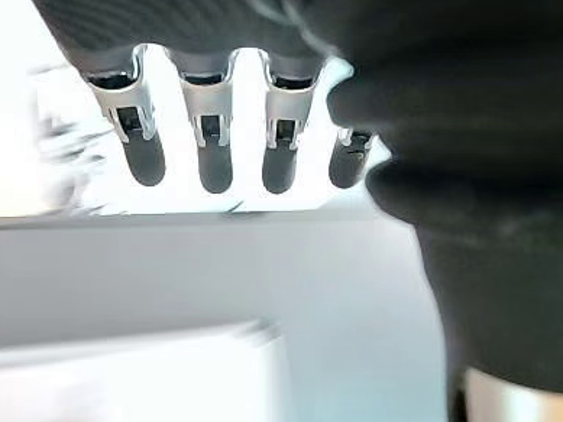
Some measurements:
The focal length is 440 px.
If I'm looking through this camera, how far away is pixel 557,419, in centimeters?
roughly 5.4cm
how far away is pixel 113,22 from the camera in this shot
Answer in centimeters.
roughly 7.7cm
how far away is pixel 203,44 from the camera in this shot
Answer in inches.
roughly 3.5in
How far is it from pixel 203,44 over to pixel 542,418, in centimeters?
roughly 8.3cm
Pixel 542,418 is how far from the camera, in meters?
roughly 0.056m
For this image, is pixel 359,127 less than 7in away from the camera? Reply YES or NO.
YES
